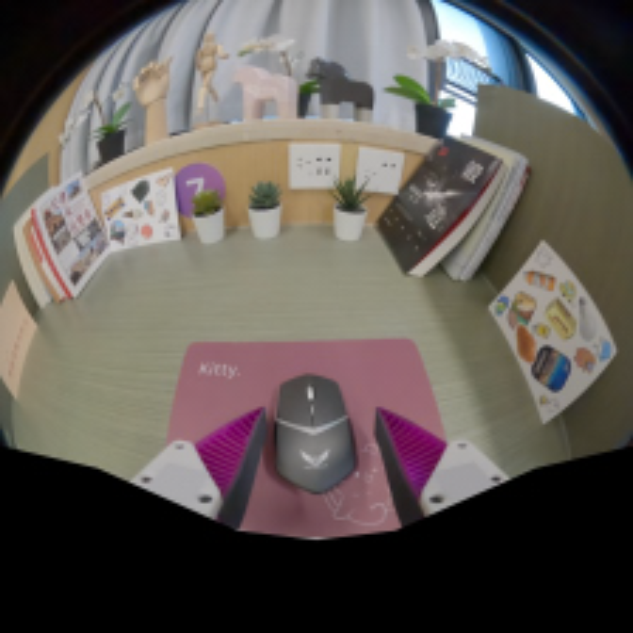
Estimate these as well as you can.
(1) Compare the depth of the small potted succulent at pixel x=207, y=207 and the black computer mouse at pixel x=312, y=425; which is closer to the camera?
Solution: The black computer mouse, I think.
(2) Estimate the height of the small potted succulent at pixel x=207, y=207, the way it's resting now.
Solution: It's 9.2 centimeters tall.
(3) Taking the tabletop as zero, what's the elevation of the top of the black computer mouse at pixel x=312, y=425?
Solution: It reaches 3.7 centimeters.
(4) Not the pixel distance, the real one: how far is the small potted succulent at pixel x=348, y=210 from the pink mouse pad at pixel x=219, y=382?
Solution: My estimate is 34.9 centimeters.
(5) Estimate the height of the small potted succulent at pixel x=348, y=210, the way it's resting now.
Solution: It stands 9.6 centimeters high.
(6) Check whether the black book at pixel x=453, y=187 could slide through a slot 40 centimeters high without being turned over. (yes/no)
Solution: yes
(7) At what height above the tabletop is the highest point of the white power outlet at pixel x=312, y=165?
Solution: It reaches 15.4 centimeters.
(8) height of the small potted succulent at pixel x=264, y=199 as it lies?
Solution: It's 9.8 centimeters tall.
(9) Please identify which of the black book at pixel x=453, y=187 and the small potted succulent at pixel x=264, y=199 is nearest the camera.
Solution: That's the black book.
